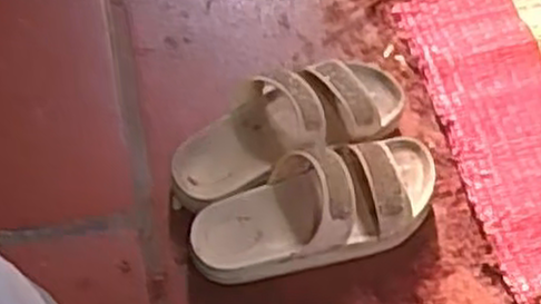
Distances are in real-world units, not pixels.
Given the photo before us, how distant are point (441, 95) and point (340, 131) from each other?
0.128 metres

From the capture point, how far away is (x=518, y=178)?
2.684 feet

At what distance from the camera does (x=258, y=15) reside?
2.968 feet

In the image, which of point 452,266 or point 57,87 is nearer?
point 452,266

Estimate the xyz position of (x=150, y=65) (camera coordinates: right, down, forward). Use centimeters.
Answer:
(-11.9, -8.7, 86.2)

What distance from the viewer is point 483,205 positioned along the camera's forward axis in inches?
31.50

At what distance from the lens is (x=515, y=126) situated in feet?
2.774

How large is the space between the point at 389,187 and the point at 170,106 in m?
0.218

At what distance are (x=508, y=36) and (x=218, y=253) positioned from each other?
0.388 m

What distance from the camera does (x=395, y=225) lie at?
76.2 cm

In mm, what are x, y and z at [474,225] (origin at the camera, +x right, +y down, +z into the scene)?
(185, 67, 790)

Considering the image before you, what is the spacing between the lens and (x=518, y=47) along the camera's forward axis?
88.7cm

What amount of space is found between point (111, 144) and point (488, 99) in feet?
1.213

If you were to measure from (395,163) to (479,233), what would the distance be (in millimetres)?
99

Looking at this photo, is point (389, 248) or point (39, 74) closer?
point (389, 248)

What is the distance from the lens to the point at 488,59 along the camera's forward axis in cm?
88.5

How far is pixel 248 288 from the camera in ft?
2.465

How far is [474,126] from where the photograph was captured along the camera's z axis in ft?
2.778

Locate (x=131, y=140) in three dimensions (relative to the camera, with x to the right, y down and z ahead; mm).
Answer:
(-131, -11, 816)

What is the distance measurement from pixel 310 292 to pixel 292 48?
268 mm
